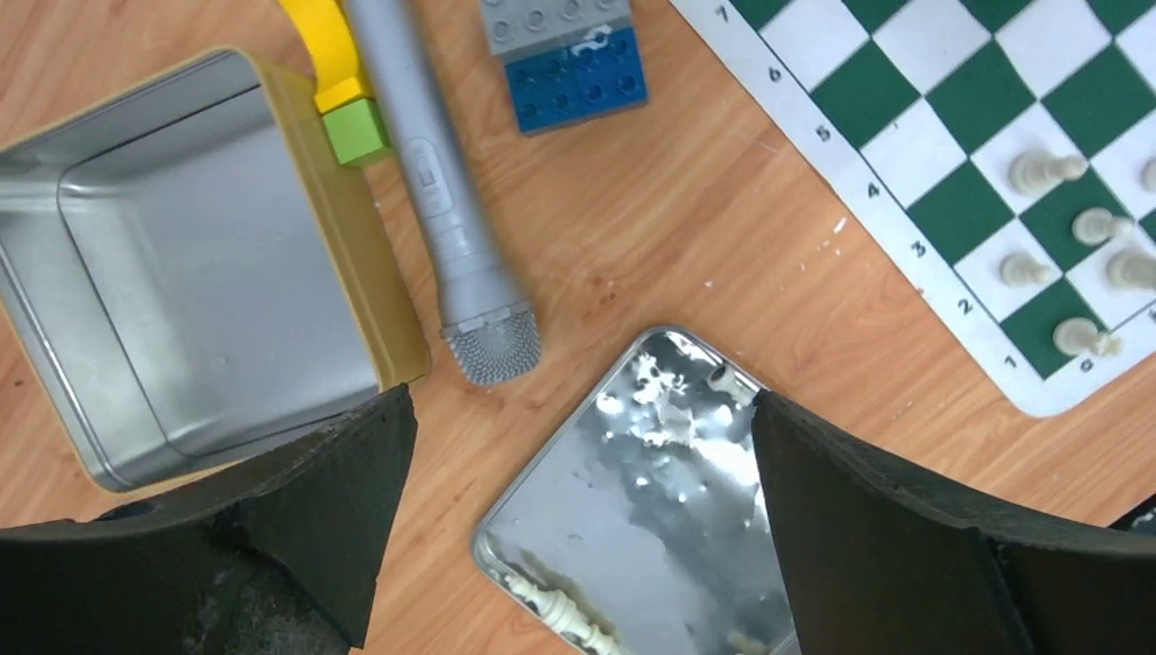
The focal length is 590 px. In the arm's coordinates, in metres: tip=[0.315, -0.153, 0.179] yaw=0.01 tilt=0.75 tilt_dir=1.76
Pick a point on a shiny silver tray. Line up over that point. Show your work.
Shiny silver tray: at (623, 542)
Going straight down, the gripper lands at: (635, 317)
Gap right in the picture ≈ -0.003 m
Gap up in the picture ≈ -0.130 m
Picture right, in the arm's axes = (cos(yaw), sin(yaw)) = (cos(0.01), sin(0.01)) = (1.000, 0.010)
Picture up, in the arm's axes = (-sin(yaw), cos(yaw)) = (-0.010, 1.000)
Move = gap right × picture right + gap up × picture up = -0.003 × (1.000, 0.010) + (-0.130) × (-0.010, 1.000) = (-0.002, -0.130) m
Goal = tip + move = (0.315, -0.153) + (-0.002, -0.130) = (0.313, -0.283) m
Length of the move = √((-0.002)² + (-0.130)²) = 0.130 m
Lined up before moving (within 0.02 m)? 0.130 ≥ 0.02, so no
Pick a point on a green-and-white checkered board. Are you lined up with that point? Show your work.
Green-and-white checkered board: at (912, 89)
Going straight down, the gripper lands at: (635, 317)
Gap right in the picture ≈ 0.128 m
Gap up in the picture ≈ 0.114 m
Picture right, in the arm's axes = (cos(yaw), sin(yaw)) = (cos(0.01), sin(0.01)) = (1.000, 0.010)
Picture up, in the arm's axes = (-sin(yaw), cos(yaw)) = (-0.010, 1.000)
Move = gap right × picture right + gap up × picture up = 0.128 × (1.000, 0.010) + 0.114 × (-0.010, 1.000) = (0.127, 0.115) m
Goal = tip + move = (0.315, -0.153) + (0.127, 0.115) = (0.442, -0.038) m
Length of the move = √(0.127² + 0.115²) = 0.171 m
Lined up (within 0.02 m)? 0.171 ≥ 0.02, so no
